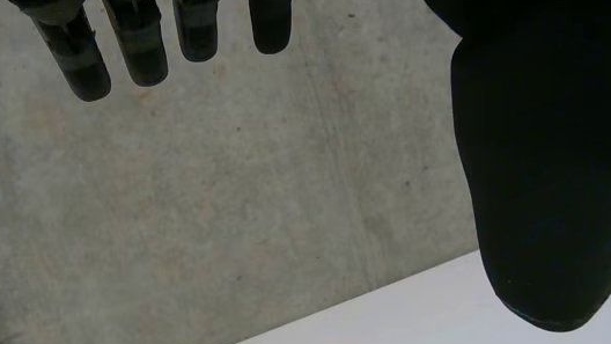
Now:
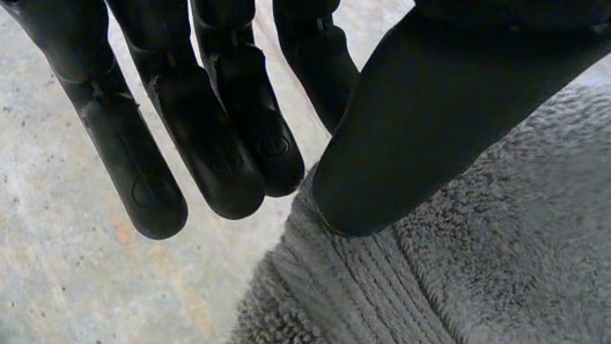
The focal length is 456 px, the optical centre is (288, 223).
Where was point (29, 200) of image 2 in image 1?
out of view
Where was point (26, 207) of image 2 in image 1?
out of view
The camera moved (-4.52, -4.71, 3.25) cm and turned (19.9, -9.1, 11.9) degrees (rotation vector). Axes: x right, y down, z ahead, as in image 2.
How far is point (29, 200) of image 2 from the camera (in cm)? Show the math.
Match in image 1: out of view, so can't triangulate
Depth ≈ 66.7 cm
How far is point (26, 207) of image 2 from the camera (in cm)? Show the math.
Match in image 1: out of view, so can't triangulate
Depth ≈ 66.5 cm
